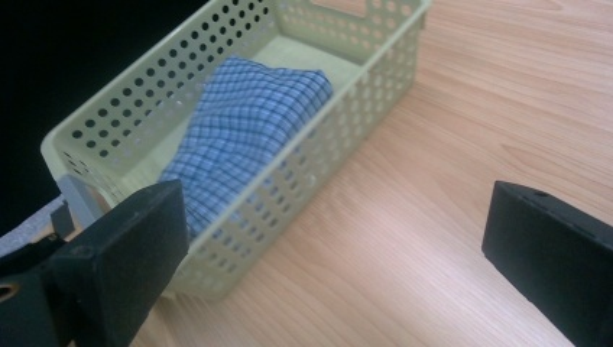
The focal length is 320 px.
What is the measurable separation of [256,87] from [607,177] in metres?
0.273

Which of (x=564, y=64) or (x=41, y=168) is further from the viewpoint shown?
(x=41, y=168)

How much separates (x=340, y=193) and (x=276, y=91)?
10.2 cm

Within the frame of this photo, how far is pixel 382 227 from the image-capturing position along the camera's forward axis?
9.48 inches

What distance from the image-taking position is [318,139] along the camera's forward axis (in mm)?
221

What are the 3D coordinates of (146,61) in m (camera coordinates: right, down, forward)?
(-0.155, -0.109, 0.304)

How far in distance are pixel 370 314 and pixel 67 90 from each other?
0.842 meters

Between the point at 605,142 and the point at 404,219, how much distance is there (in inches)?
6.13

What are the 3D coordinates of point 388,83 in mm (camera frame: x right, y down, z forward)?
(68, -75, 260)

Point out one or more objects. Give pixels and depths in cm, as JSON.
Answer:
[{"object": "basket", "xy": [347, 87], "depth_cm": 21.0}]

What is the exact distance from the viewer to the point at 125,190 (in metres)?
0.323

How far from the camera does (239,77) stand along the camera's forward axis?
30.6 cm

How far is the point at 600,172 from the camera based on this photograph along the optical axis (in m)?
0.219

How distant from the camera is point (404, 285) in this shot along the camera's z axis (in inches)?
8.51

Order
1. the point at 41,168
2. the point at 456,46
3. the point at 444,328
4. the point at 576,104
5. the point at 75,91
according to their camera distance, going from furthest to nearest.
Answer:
the point at 41,168 → the point at 75,91 → the point at 456,46 → the point at 576,104 → the point at 444,328

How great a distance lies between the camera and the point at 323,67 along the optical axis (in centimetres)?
34.7

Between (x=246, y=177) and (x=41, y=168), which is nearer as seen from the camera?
(x=246, y=177)

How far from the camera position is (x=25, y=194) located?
2.882 feet
